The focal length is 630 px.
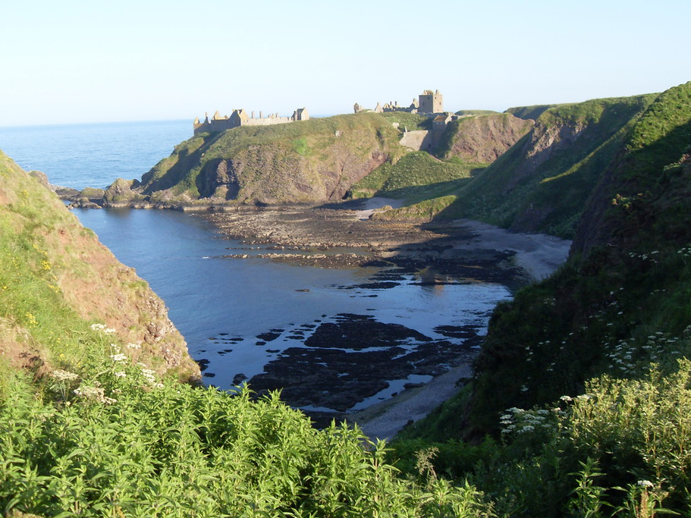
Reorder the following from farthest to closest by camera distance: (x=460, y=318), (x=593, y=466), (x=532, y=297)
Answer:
(x=460, y=318) → (x=532, y=297) → (x=593, y=466)

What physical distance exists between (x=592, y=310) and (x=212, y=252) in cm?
5566

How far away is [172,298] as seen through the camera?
53.0 m

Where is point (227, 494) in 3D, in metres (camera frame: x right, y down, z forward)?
(-1.25, 2.50, 6.74)

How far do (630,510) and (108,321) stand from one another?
64.6ft

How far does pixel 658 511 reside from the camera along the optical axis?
6.78 metres

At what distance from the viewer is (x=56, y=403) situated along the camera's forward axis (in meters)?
10.7

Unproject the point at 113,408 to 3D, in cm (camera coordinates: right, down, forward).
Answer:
(-324, 208, 886)

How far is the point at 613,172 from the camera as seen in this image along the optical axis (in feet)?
108

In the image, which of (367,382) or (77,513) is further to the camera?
(367,382)

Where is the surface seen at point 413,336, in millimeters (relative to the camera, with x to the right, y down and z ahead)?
(4497, 5153, 42156)

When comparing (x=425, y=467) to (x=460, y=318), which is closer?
(x=425, y=467)

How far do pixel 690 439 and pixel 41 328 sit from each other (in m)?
15.3

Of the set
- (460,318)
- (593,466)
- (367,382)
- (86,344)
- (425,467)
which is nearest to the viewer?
(593,466)

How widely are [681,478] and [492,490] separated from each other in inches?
140

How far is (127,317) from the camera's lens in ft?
80.9

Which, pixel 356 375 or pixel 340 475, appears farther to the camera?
pixel 356 375

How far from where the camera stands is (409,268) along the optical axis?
62.0 m

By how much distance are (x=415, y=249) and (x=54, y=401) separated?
201 ft

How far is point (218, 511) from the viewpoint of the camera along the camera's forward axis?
666 centimetres

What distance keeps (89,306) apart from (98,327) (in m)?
7.37

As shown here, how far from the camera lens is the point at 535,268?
2304 inches

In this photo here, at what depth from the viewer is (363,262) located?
65.4m
